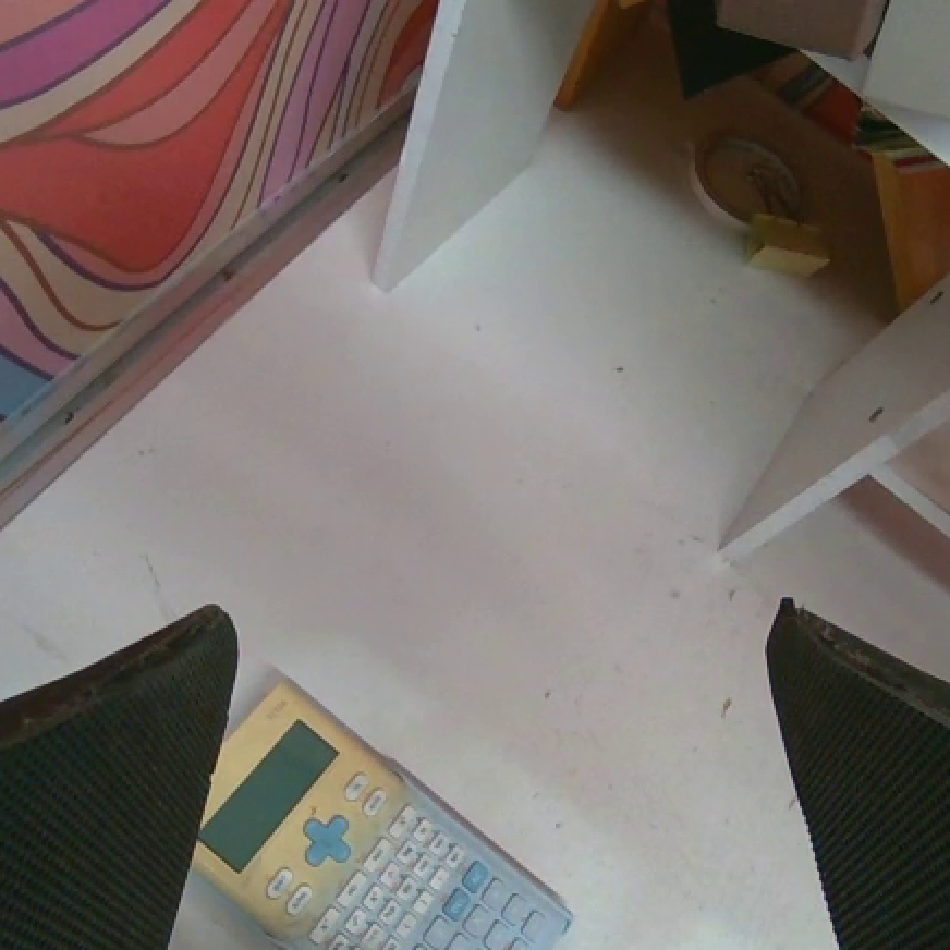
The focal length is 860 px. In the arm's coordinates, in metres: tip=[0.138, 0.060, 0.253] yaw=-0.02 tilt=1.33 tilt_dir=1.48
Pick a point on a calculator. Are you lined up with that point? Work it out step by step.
Calculator: at (358, 870)
Where the gripper would land if lowered straight down: (332, 795)
Gap right in the picture ≈ 0.013 m
Gap up in the picture ≈ -0.028 m
Picture right, in the arm's axes = (cos(yaw), sin(yaw)) = (cos(-0.02), sin(-0.02)) = (1.000, -0.020)
Picture up, in the arm's axes = (-sin(yaw), cos(yaw)) = (0.020, 1.000)
Move = gap right · picture right + gap up · picture up = 0.013 · (1.000, -0.020) + (-0.028) · (0.020, 1.000) = (0.012, -0.028) m
Goal = tip + move = (0.138, 0.060) + (0.012, -0.028) = (0.150, 0.032) m
Length of the move = √(0.012² + (-0.028)²) = 0.030 m
Lined up (within 0.02 m)? 0.030 ≥ 0.02, so no
